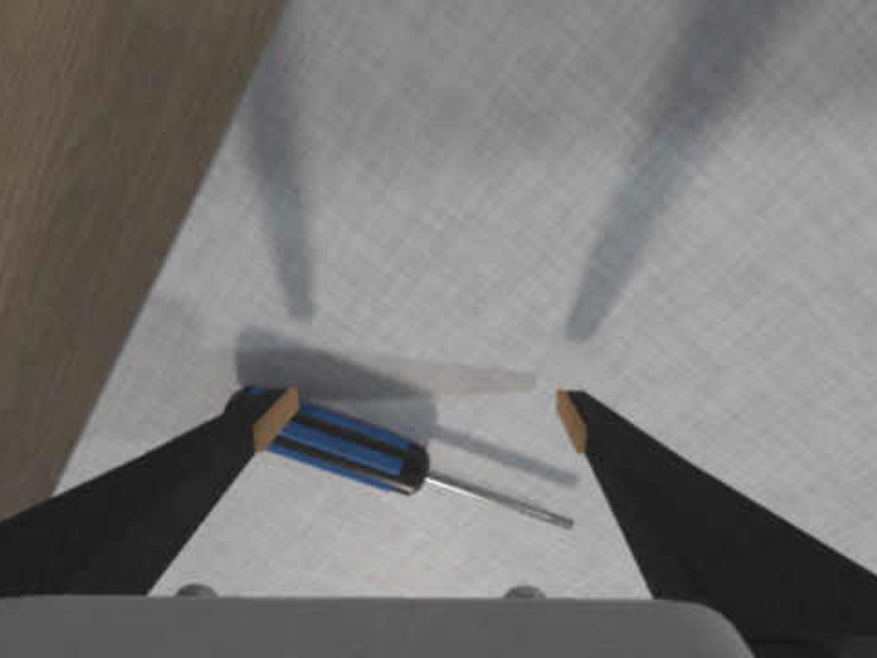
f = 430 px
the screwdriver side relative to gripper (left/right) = left
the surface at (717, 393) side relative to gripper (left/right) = right
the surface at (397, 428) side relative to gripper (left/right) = left
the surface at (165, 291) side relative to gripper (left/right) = left
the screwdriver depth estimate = 0.148 metres
